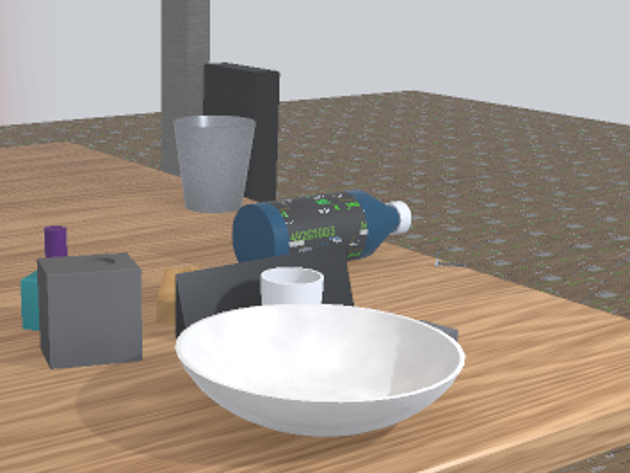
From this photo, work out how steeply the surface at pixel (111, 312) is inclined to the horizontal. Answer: 90 degrees.
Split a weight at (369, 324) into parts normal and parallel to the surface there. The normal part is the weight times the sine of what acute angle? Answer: 31 degrees.
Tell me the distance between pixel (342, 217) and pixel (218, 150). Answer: 234 millimeters.
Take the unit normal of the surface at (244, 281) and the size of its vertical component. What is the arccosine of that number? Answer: 70 degrees.
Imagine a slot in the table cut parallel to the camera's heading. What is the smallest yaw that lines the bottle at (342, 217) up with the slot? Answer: 50 degrees.
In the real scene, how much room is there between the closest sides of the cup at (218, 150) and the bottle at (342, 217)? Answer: 171 millimeters.
